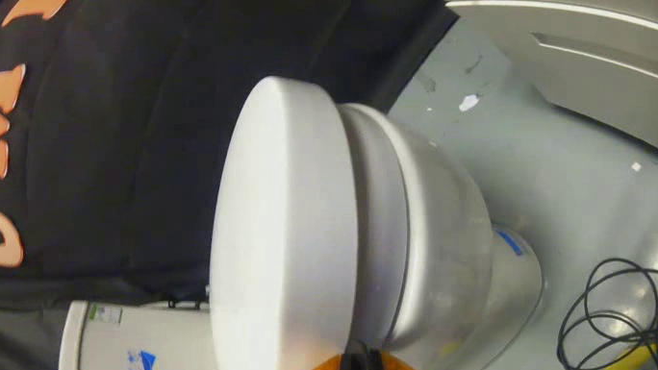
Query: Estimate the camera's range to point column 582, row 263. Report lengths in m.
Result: It's roughly 0.368 m from the lens.
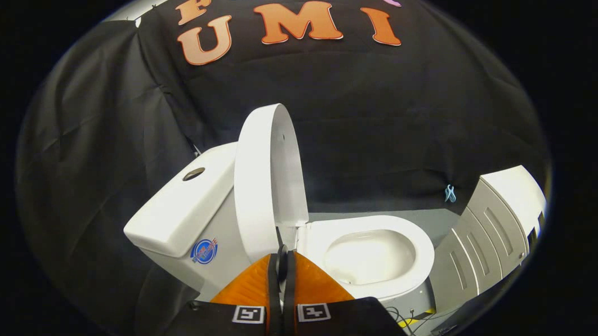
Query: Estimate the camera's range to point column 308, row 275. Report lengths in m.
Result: It's roughly 0.098 m from the lens.
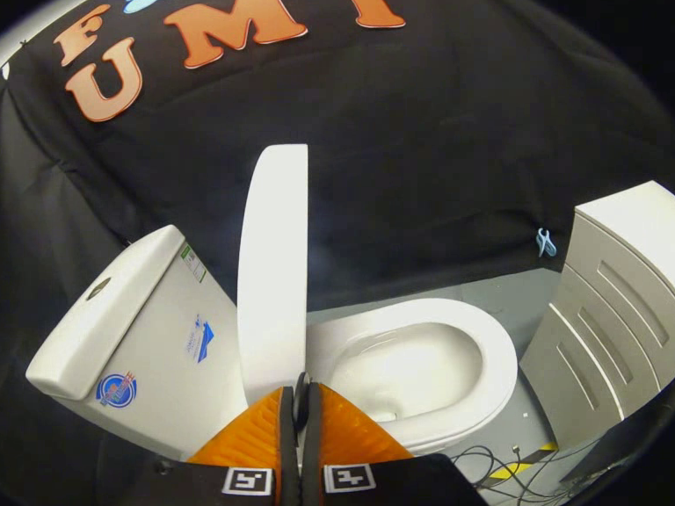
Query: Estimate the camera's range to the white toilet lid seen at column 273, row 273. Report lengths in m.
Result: It's roughly 0.136 m from the lens.
